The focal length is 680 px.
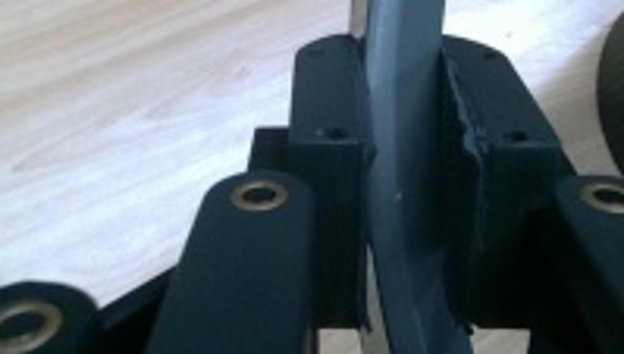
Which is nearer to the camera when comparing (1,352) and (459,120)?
(1,352)

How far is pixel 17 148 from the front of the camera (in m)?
0.389

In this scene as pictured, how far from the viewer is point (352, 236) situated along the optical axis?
0.084m

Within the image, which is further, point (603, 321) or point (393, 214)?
point (393, 214)

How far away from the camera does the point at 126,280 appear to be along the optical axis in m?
0.380

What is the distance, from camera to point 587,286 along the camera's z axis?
66mm

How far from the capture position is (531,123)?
81 mm

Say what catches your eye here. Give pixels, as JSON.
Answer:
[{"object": "grey ring", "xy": [399, 45]}]

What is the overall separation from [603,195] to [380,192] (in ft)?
0.096

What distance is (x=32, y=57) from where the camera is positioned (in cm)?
40.0

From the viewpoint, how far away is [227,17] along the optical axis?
1.359 feet

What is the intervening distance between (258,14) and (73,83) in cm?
11.6

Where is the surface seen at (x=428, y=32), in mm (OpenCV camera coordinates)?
(17, -21, 97)

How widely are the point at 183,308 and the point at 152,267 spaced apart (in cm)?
33.2

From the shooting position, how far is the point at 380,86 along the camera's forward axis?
0.312 feet

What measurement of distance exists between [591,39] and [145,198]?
298mm

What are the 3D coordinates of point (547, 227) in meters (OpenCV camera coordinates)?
(0.027, 0.006, 0.076)

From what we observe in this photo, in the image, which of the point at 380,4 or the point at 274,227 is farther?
the point at 380,4
